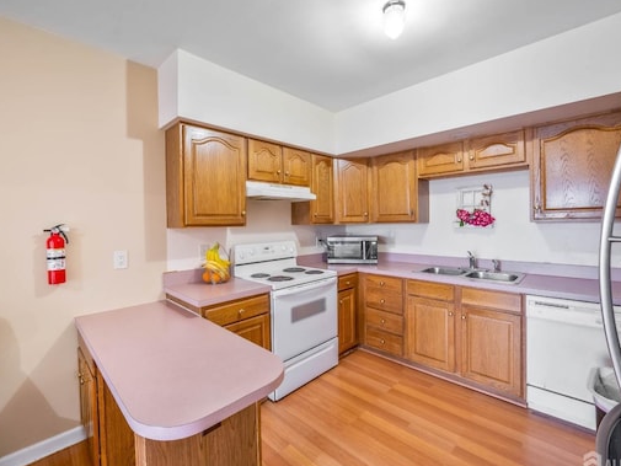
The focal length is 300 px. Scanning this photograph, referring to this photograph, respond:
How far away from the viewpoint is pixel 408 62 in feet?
6.84

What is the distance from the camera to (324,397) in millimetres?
2271

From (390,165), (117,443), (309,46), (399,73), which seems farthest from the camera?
(390,165)

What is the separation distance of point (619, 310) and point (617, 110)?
4.11 ft

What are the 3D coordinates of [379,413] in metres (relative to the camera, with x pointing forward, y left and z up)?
(2.06, -0.48, -1.24)

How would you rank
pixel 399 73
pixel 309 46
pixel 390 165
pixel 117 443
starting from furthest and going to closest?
1. pixel 390 165
2. pixel 399 73
3. pixel 309 46
4. pixel 117 443

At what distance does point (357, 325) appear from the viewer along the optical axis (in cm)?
300

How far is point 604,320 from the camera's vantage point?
0.80m

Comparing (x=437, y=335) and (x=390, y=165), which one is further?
(x=390, y=165)

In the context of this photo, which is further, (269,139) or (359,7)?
(269,139)

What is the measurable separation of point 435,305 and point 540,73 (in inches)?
70.1

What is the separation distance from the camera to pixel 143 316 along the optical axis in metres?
1.83

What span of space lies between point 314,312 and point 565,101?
7.31 feet

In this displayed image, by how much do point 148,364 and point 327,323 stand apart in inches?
65.8

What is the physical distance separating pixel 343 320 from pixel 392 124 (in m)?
1.84

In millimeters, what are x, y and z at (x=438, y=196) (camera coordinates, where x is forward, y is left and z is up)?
(2961, -1297, 375)

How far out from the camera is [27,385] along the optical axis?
175 cm

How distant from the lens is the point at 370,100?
2770 mm

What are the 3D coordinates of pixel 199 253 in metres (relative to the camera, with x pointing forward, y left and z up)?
(2.45, 0.89, -0.17)

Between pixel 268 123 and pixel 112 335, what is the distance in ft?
5.93

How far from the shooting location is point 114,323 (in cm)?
171

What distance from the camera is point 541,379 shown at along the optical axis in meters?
1.95

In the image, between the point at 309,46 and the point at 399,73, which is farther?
the point at 399,73
